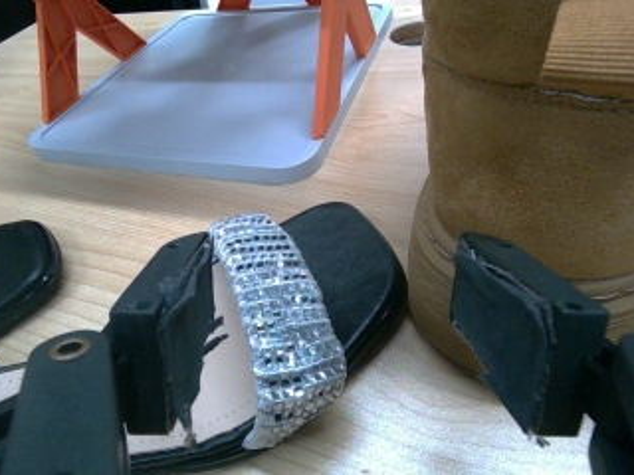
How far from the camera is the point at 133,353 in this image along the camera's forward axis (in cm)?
6.8

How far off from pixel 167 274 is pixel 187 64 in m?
0.353

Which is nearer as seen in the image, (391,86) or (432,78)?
(432,78)

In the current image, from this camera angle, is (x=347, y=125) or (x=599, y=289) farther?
(x=347, y=125)

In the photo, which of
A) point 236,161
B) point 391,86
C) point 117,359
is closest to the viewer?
point 117,359

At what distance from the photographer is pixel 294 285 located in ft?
0.485

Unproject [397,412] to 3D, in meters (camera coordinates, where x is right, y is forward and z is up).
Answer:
(0.029, 0.159, -0.064)

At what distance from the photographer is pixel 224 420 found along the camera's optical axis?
5.81 inches

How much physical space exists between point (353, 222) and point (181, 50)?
0.997 ft

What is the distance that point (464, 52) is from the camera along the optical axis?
115mm

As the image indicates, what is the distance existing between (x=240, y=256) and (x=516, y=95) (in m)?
0.100

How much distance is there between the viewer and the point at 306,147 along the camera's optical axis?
26.5cm

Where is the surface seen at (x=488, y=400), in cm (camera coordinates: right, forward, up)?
(6.2, 15.8, -5.9)

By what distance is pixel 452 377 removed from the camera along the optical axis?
0.543ft

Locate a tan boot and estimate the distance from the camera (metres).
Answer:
(561, 149), 0.111 metres

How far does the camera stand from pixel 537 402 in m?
0.073

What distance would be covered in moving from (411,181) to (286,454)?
155 millimetres

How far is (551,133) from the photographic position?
0.361ft
